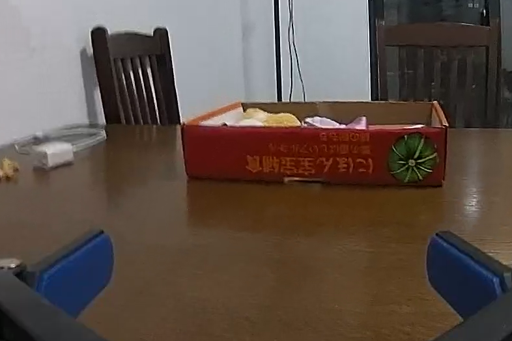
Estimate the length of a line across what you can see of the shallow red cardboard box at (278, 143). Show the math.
True span ≈ 32.7 cm
Endpoints: (182, 143), (446, 143)
Span in pixels = 446 − 182 = 264 px
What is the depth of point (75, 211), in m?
0.502
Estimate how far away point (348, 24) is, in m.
2.208
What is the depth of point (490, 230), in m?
0.407
